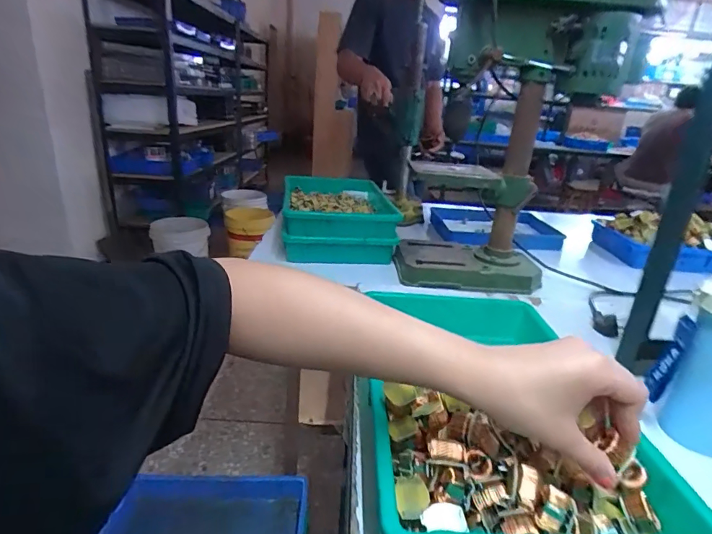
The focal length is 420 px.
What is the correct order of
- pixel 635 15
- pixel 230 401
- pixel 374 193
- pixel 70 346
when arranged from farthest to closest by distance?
pixel 230 401 → pixel 374 193 → pixel 635 15 → pixel 70 346

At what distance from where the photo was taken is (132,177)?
8.061ft

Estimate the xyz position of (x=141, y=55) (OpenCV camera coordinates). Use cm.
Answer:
(-111.5, -109.8, 220.8)

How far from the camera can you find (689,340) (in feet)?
1.455

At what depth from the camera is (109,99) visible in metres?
2.211

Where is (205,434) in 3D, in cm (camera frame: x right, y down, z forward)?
(-48.6, 54.1, 137.3)

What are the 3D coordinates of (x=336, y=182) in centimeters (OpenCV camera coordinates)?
(-5.5, -23.8, 119.1)

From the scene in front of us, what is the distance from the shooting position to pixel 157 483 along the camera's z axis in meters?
0.888

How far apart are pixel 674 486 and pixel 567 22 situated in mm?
706

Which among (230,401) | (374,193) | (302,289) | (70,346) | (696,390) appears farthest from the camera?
(230,401)

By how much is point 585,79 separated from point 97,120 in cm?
232.4

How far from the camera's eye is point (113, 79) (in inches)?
84.69

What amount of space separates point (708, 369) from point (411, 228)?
0.869 metres

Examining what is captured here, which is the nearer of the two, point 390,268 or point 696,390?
point 696,390

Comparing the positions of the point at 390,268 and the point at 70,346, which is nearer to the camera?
the point at 70,346

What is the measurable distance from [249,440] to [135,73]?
1.955 metres

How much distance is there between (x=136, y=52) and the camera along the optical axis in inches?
86.91

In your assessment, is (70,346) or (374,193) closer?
(70,346)

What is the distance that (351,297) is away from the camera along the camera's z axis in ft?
1.041

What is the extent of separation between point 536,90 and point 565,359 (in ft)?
2.224

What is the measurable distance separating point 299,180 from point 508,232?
0.592 meters

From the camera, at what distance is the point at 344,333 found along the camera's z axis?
1.014 ft

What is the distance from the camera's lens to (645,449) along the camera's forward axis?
35.8 cm
